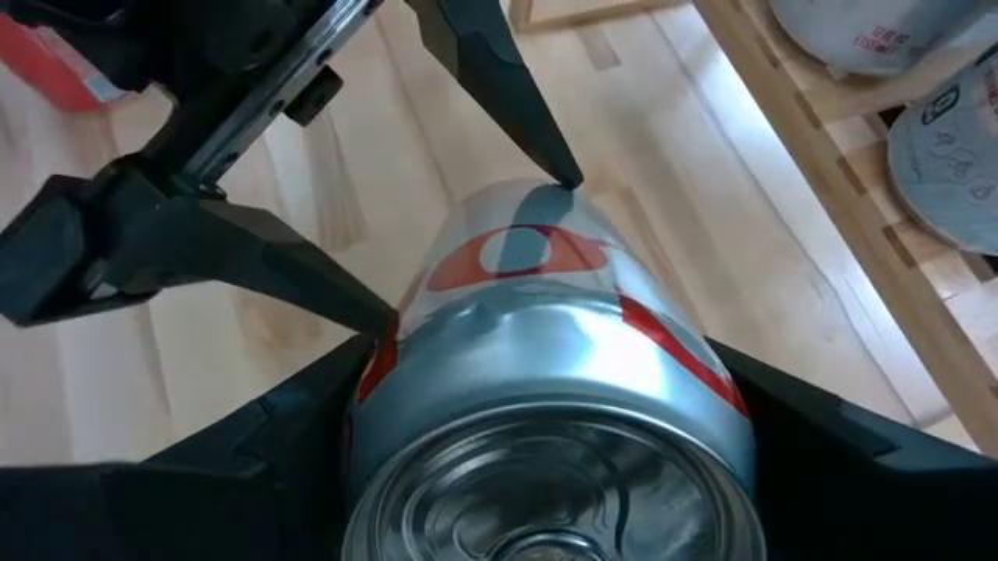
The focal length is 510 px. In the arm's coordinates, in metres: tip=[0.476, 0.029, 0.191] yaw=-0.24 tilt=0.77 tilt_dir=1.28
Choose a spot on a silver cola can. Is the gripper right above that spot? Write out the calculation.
Silver cola can: pixel (552, 444)
Spot straight below the gripper: (544, 361)
Error right in the picture ~ -0.005 m
Error up in the picture ~ -0.020 m
Picture right, in the arm's axes = (cos(yaw), sin(yaw)) = (cos(-0.24), sin(-0.24)) = (0.971, -0.238)
Picture up, in the arm's axes = (-sin(yaw), cos(yaw)) = (0.238, 0.971)
Move = error right * picture right + error up * picture up = -0.005 * (0.971, -0.238) + (-0.020) * (0.238, 0.971) = (-0.010, -0.018) m
New position = tip + move = (0.476, 0.029) + (-0.010, -0.018) = (0.466, 0.011) m
Distance to move = sqrt((-0.010)**2 + (-0.018)**2) = 0.021 m
Lined up (within 0.02 m)? 0.021 >= 0.02, so no
